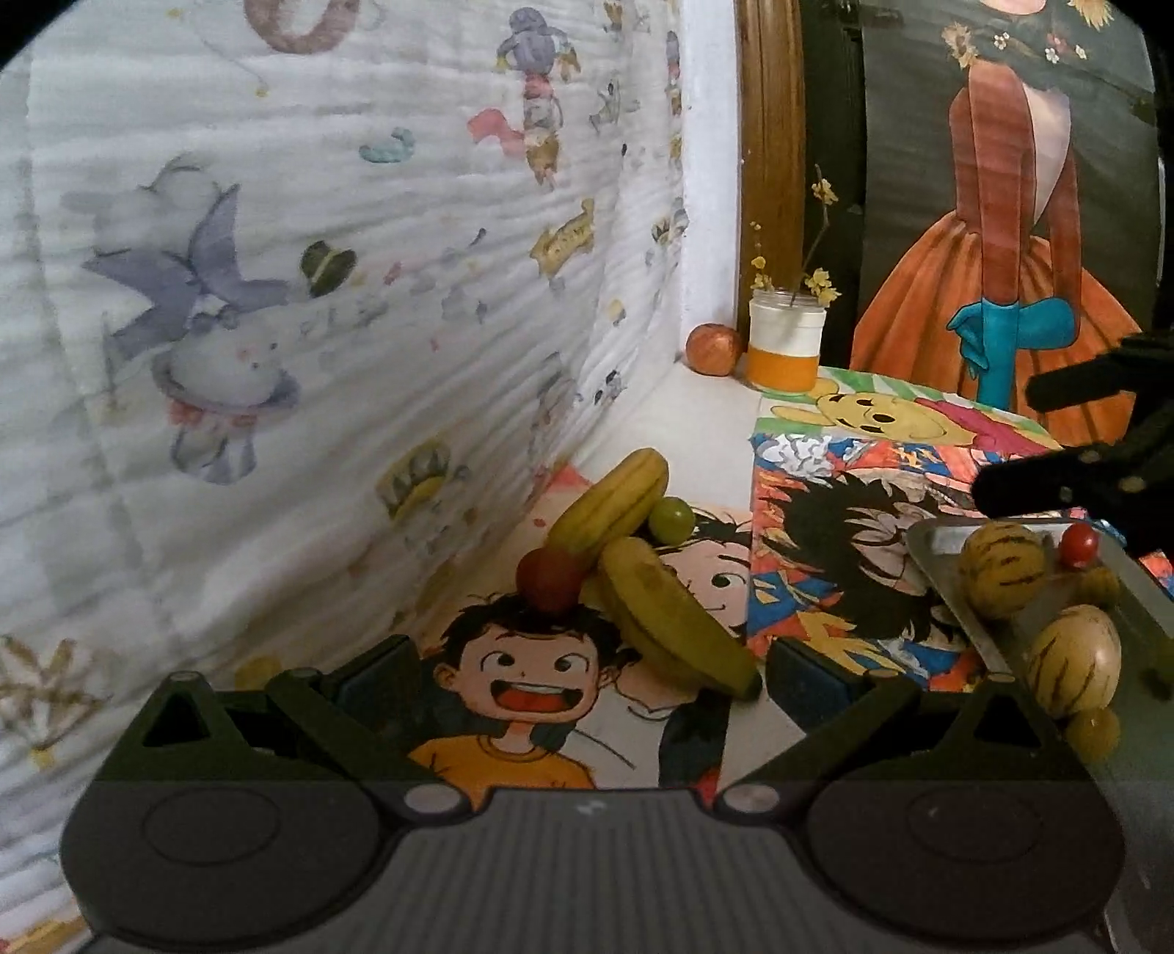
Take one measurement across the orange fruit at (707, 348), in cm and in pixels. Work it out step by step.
True size ~ 6.5 cm
Edges: (684, 346), (741, 353)
Size in the image = sqrt((741 - 684)**2 + (353 - 346)**2) = 57 px
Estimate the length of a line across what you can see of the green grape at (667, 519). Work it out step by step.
True size ~ 2.6 cm
Edges: (653, 507), (688, 538)
Size in the image = sqrt((688 - 653)**2 + (538 - 507)**2) = 47 px
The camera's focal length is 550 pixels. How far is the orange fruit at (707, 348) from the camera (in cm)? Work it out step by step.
Distance = focal length * true size / size in the image = 550 * 6.5 / 57 = 62.7 cm
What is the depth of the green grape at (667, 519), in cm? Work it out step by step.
Distance = focal length * true size / size in the image = 550 * 2.6 / 47 = 30.4 cm
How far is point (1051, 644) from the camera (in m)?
0.167
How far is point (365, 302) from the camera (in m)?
0.133
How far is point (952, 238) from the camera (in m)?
0.631
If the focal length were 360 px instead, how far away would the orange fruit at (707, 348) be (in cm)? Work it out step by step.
Distance = focal length * true size / size in the image = 360 * 6.5 / 57 = 41.1 cm
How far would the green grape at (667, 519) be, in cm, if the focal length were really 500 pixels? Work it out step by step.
Distance = focal length * true size / size in the image = 500 * 2.6 / 47 = 27.7 cm
